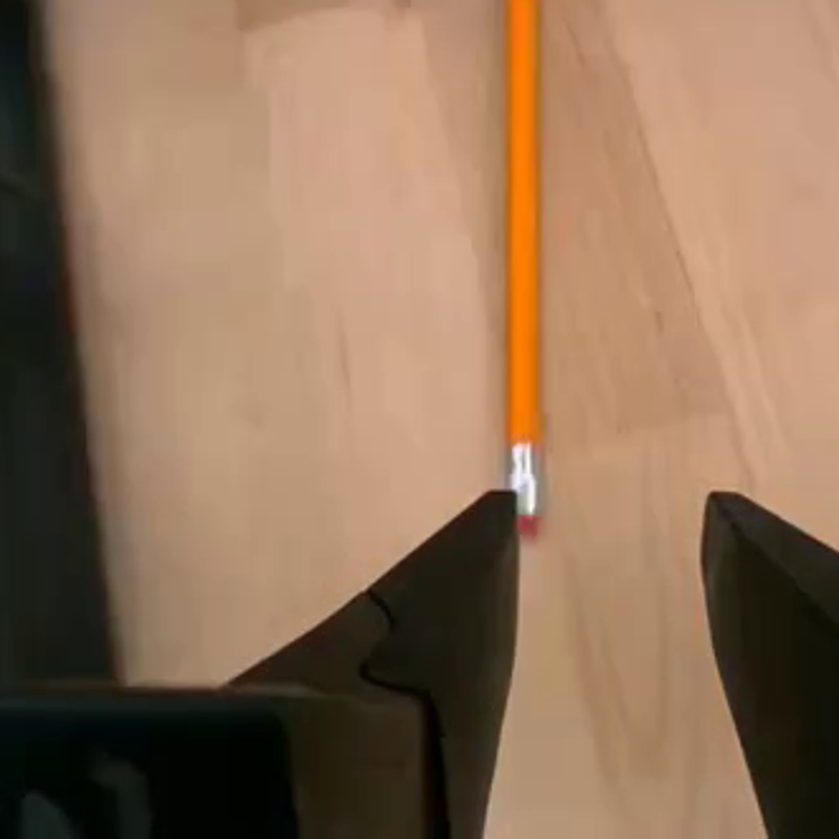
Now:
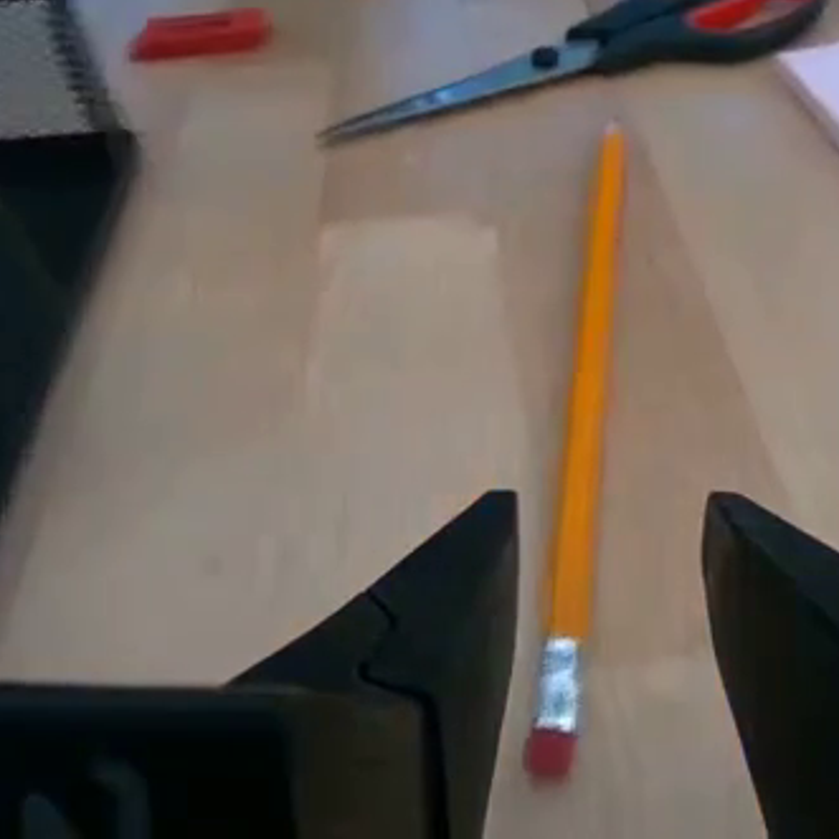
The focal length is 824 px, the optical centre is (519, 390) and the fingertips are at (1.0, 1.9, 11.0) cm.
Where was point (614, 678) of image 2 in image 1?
[563, 462]
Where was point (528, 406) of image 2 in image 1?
[472, 230]
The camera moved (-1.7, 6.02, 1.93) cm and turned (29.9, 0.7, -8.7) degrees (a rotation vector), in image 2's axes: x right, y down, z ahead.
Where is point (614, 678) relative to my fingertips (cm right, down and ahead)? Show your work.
Same point in image 1: (563, 462)
Lens distortion: small
Without the rotation = (563, 462) rotated by (-29.9, -0.7, 8.7) degrees = (509, 970)
Disparity in y = 970 - 678 = 292 px
Pixels from centre = 970 - 390 = 580 px
Depth = (focal length × move down - pixels from centre × move ahead) / disparity = (824 × 6.02 - 580 × 1.93) / 292 = (4960.48 - 1119.4) / 292 = 3841.08 / 292 = 13.2 cm
Right of the camera = (x - centre x) × depth / focal length = (614 - 519) × 13.2 / 824 = 1.5 cm
Down from the camera = (y - centre y) × depth / focal length = (678 - 390) × 13.2 / 824 = 4.6 cm
Offset = (right, down, depth) - fingertips = (1.5, 4.6, 13.2) - (1.0, 1.9, 11.0) = (0.5, 2.7, 2.2) cm
Between the fingers? no
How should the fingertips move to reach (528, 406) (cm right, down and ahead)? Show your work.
Same point in image 1: (472, 230)
Lens distortion: small
Without the rotation = (472, 230) rotated by (-29.9, -0.7, 8.7) degrees = (451, 664)
Disparity in y = 664 - 406 = 258 px
Pixels from centre = 664 - 390 = 274 px
Depth = (focal length × move down - pixels from centre × move ahead) / disparity = (824 × 6.02 - 274 × 1.93) / 258 = (4960.48 - 528.82) / 258 = 4431.66 / 258 = 17.2 cm
Right of the camera = (x - centre x) × depth / focal length = (528 - 519) × 17.2 / 824 = 0.2 cm
Down from the camera = (y - centre y) × depth / focal length = (406 - 390) × 17.2 / 824 = 0.3 cm
Offset = (right, down, depth) - fingertips = (0.2, 0.3, 17.2) - (1.0, 1.9, 11.0) = (-0.8, -1.6, 6.2) cm
Between the fingers? no
